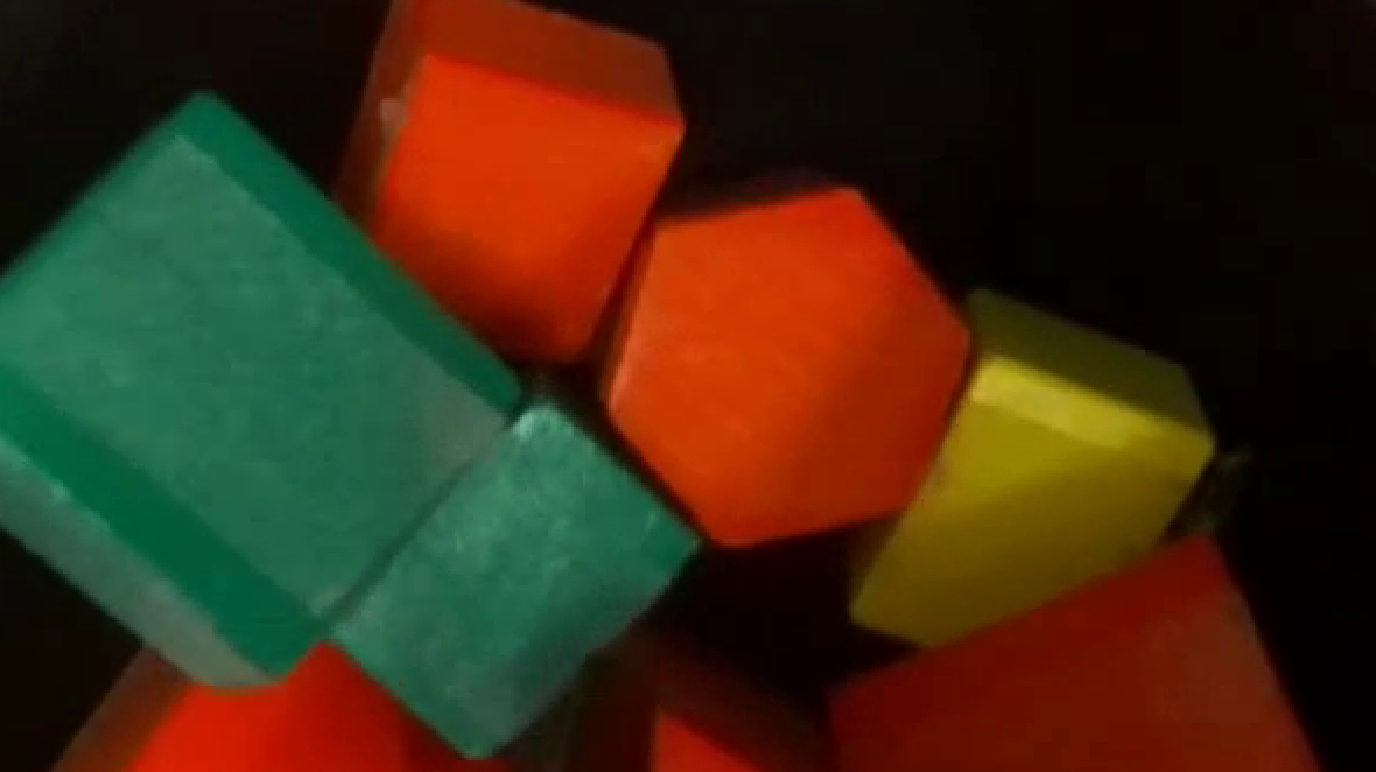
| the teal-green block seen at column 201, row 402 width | 4.1 cm |
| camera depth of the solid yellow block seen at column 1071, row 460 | 18.0 cm |
